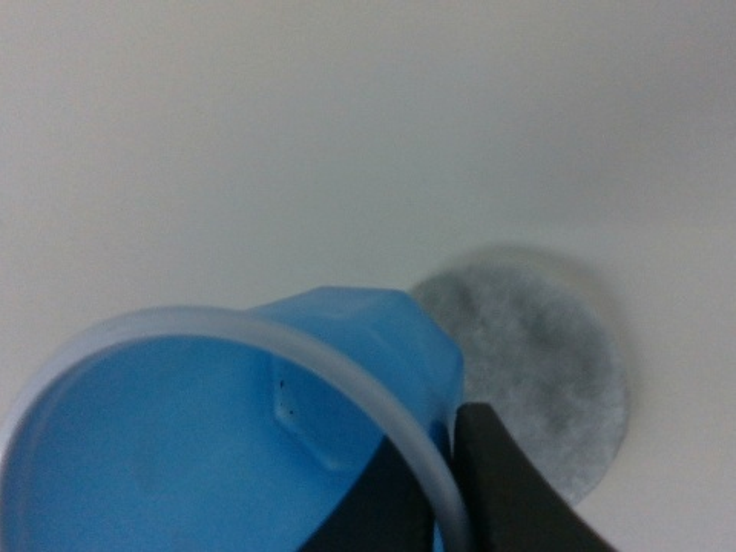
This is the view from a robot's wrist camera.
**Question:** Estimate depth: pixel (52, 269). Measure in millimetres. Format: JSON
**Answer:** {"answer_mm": 271}

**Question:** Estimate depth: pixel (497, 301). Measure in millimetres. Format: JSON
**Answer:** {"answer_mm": 222}

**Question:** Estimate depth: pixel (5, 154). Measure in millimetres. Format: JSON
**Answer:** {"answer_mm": 284}

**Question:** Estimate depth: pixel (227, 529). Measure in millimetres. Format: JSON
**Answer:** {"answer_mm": 149}

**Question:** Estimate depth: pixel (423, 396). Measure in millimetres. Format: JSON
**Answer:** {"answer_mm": 182}

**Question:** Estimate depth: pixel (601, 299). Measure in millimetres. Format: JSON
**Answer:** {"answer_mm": 220}

